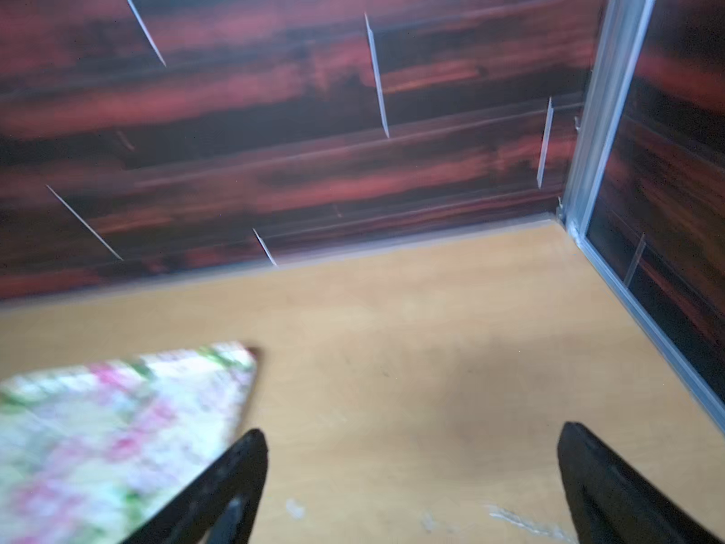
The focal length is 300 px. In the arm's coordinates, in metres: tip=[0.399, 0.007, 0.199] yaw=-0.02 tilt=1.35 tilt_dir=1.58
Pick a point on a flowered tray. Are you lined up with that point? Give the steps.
Flowered tray: pixel (99, 423)
Spot straight below the gripper: below the picture
Gap right in the picture ≈ -0.350 m
Gap up in the picture ≈ 0.108 m
Picture right, in the arm's axes = (cos(yaw), sin(yaw)) = (cos(-0.02), sin(-0.02)) = (1.000, -0.020)
Picture up, in the arm's axes = (-sin(yaw), cos(yaw)) = (0.020, 1.000)
Move = gap right * picture right + gap up * picture up = -0.350 * (1.000, -0.020) + 0.108 * (0.020, 1.000) = (-0.348, 0.115) m
Target = tip + move = (0.399, 0.007) + (-0.348, 0.115) = (0.051, 0.122) m
Distance to move = sqrt((-0.348)^2 + 0.115^2) = 0.367 m
Lined up (within 0.02 m)? 0.367 >= 0.02, so no
